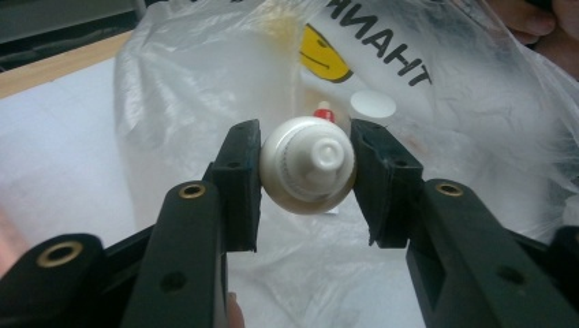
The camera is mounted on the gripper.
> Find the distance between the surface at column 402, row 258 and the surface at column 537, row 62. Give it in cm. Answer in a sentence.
From the surface at column 402, row 258 to the surface at column 537, row 62 it is 15.0 centimeters.
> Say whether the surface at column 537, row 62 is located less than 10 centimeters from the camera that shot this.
No.
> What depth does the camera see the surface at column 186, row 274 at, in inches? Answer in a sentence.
The distance between the lens and the surface at column 186, row 274 is 2.0 inches.
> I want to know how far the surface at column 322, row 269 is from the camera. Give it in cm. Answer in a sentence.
The distance between the lens and the surface at column 322, row 269 is 20.6 centimeters.
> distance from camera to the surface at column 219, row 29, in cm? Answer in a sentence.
Along the camera's viewing axis, the surface at column 219, row 29 is 18.6 centimeters out.
